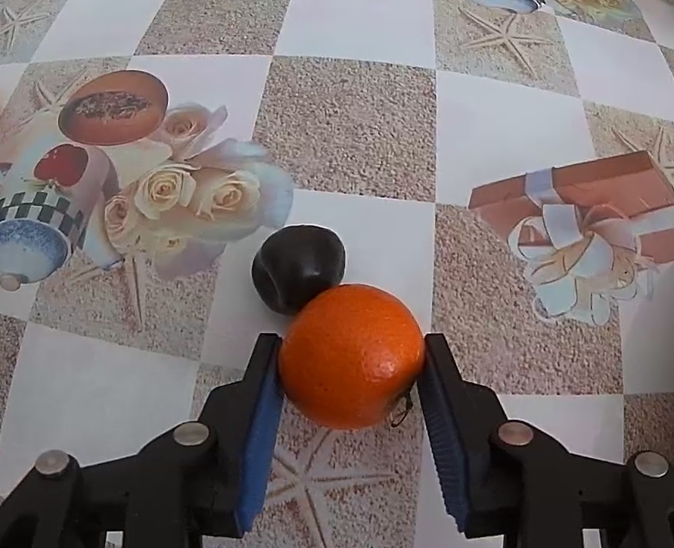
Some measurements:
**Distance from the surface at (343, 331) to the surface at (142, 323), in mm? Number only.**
71

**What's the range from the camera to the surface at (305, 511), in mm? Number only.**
116

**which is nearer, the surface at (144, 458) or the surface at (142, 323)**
surface at (144, 458)

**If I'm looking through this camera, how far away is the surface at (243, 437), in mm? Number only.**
81

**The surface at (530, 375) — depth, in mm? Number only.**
130

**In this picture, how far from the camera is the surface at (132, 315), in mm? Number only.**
137

